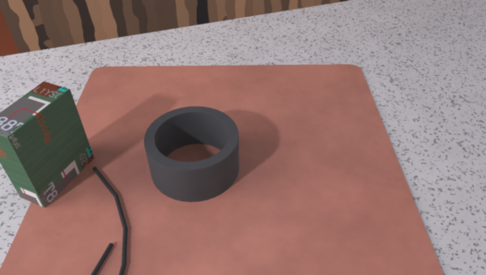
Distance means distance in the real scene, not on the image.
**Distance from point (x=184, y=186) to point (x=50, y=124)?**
0.140 m

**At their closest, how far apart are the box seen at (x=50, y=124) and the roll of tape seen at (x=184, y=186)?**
0.068 m

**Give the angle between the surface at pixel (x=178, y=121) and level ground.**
90°

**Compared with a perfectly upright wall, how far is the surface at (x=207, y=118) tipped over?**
0°

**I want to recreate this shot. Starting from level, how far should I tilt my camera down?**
43°

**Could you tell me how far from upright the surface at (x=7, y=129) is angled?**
90°

